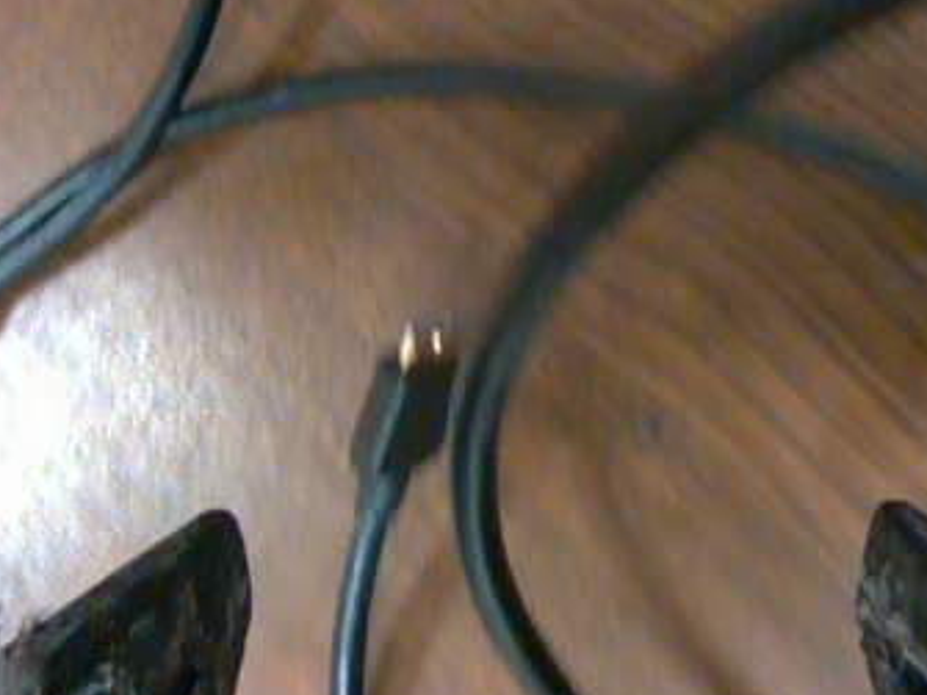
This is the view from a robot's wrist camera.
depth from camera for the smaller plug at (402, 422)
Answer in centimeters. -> ~14.6 cm.
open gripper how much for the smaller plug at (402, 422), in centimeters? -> ~1.4 cm.
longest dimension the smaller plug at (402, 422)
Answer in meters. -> ~0.028 m.
